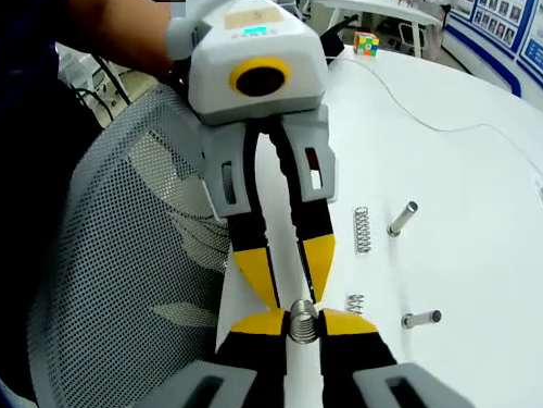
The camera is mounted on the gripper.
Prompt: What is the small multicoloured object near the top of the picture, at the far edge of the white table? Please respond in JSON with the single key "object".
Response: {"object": "puzzle cube"}

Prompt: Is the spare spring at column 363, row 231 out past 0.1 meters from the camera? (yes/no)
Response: yes

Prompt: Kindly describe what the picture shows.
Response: The picture shows a close view of two black, grey and yellow grippers around a coiled metal spring, with a grey mesh chair on the left and a white table on the right holding further metal parts.

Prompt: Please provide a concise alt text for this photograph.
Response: Two grippers with yellow-tipped fingers meet at a metal spring beside a white table.

